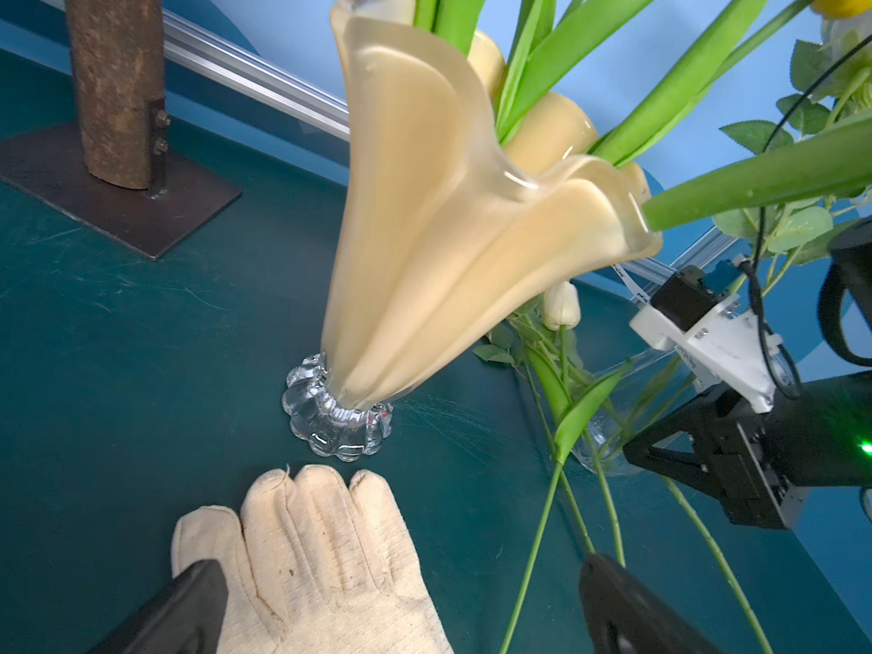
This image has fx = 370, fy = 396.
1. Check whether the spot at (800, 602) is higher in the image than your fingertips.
No
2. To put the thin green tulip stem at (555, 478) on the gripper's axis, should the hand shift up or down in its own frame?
Down
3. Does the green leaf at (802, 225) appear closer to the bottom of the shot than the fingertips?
No
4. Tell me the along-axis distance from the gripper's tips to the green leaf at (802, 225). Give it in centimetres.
22.7 cm
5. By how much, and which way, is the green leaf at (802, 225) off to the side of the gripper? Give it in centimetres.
Right 30.3 cm
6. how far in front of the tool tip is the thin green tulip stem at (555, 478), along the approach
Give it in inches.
7.6 in
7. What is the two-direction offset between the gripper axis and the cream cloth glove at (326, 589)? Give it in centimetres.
Left 4.4 cm, down 11.7 cm
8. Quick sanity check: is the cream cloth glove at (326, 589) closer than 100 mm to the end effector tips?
No
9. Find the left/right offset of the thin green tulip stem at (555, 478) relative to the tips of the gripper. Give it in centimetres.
Right 14.0 cm
